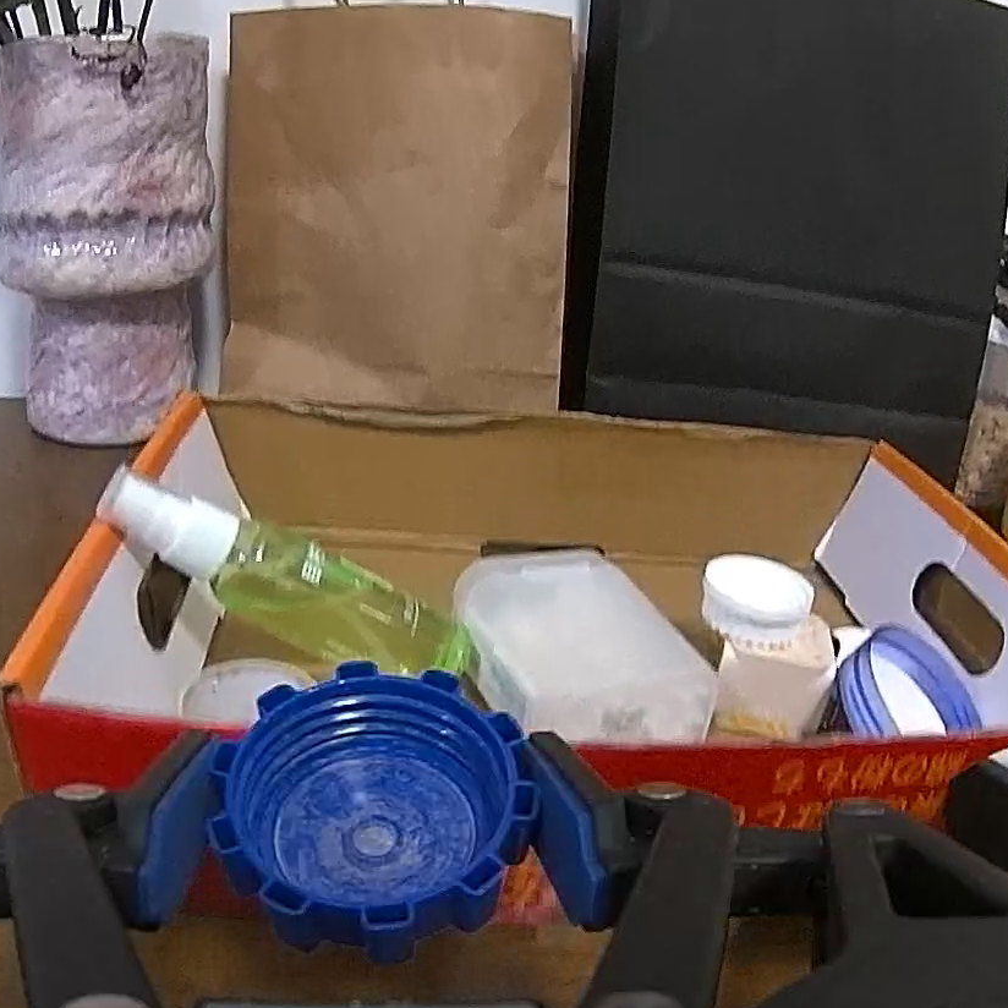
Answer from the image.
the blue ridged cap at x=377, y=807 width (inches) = 1.9
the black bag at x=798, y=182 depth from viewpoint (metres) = 0.442
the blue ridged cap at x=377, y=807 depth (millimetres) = 144
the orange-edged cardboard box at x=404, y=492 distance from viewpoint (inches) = 16.5
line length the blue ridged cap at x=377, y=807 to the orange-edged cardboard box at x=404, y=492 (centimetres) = 28.3
